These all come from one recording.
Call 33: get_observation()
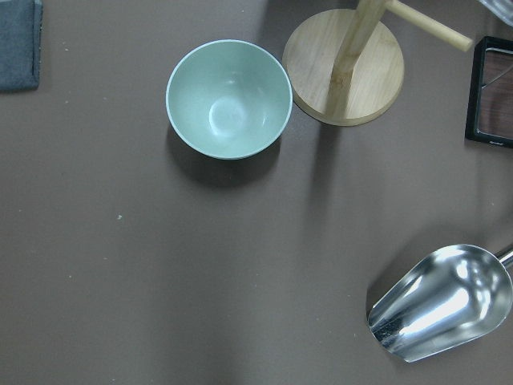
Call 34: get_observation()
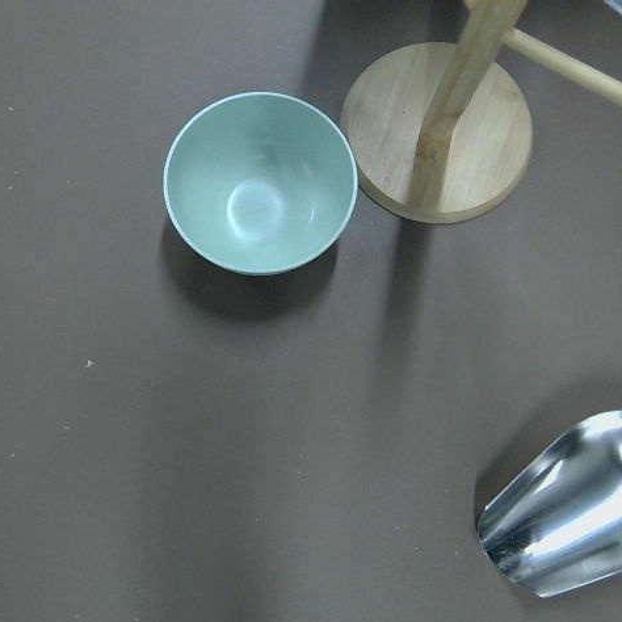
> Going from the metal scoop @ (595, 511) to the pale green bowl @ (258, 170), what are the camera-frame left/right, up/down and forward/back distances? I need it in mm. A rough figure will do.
left: 228 millimetres / up: 244 millimetres / forward: 57 millimetres
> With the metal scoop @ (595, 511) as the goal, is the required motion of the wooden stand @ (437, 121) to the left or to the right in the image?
right
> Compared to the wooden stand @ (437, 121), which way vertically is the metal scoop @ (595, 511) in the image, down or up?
down
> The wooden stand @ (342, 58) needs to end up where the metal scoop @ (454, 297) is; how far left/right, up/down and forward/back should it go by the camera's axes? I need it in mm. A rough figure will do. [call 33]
right: 117 millimetres / down: 265 millimetres / back: 20 millimetres
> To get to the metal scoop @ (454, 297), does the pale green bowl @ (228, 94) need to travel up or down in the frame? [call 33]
down
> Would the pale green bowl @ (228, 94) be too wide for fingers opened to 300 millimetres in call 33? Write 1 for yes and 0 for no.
0
